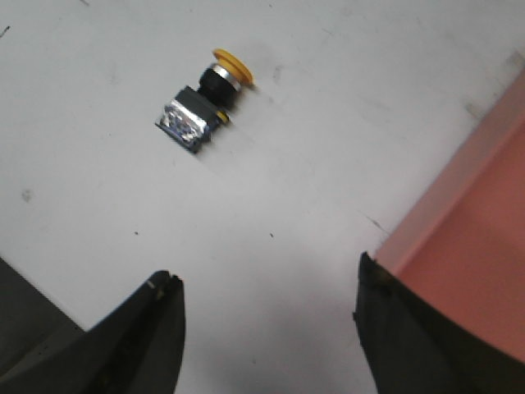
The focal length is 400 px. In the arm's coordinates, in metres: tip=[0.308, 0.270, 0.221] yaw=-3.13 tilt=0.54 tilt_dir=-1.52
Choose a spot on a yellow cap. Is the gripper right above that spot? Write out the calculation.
Yellow cap: at (226, 61)
Spot straight below the gripper: (274, 274)
Error right in the image ≈ -0.031 m
Error up in the image ≈ 0.158 m
Image right, in the arm's axes = (cos(yaw), sin(yaw)) = (cos(-3.13), sin(-3.13)) = (-1.000, -0.012)
Image up, in the arm's axes = (-sin(yaw), cos(yaw)) = (0.012, -1.000)
Move = error right × image right + error up × image up = -0.031 × (-1.000, -0.012) + 0.158 × (0.012, -1.000) = (0.033, -0.158) m
Goal = tip + move = (0.308, 0.270) + (0.033, -0.158) = (0.341, 0.112) m
Length of the move = √(0.033² + (-0.158)²) = 0.161 m
Lined up (within 0.02 m)? 0.161 ≥ 0.02, so no
